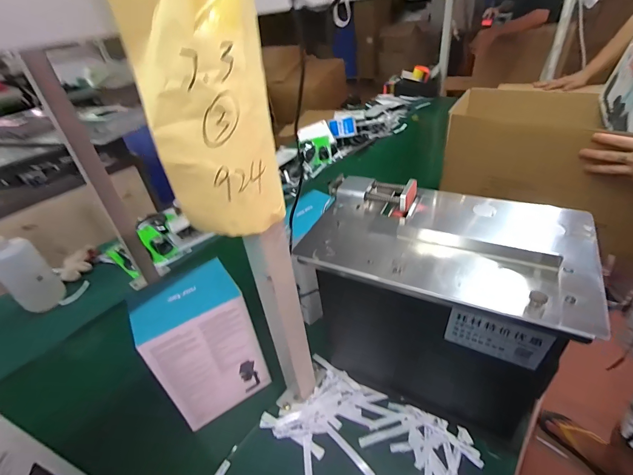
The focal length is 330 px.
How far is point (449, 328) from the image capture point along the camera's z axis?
1.314ft

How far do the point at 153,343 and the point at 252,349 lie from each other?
0.17m

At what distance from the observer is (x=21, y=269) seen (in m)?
0.79

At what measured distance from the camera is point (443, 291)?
15.16 inches

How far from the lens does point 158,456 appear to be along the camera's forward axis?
566mm

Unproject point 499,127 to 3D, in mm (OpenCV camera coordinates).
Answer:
(450, -270, 807)

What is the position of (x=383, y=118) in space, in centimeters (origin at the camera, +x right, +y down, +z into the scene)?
(35.1, -62.0, 172.0)

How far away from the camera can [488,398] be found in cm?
51.7

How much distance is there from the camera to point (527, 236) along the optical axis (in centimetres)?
40.8

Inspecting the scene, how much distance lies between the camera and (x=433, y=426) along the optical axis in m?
0.52

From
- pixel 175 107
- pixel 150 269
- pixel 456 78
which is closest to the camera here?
pixel 175 107

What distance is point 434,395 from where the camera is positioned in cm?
54.4

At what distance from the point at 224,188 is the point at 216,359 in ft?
1.05

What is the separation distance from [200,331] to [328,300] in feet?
0.87

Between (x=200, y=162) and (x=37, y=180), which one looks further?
(x=37, y=180)

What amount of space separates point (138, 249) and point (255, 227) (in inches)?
25.29

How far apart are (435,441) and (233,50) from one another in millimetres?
575

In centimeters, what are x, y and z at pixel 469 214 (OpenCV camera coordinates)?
(21.6, -3.2, 46.4)

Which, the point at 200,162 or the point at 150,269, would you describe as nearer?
the point at 200,162

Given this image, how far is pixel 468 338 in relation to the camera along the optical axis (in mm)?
396

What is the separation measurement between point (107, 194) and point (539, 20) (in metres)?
2.52

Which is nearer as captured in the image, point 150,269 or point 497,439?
point 497,439

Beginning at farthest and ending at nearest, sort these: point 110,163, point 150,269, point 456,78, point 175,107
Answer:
point 456,78
point 110,163
point 150,269
point 175,107
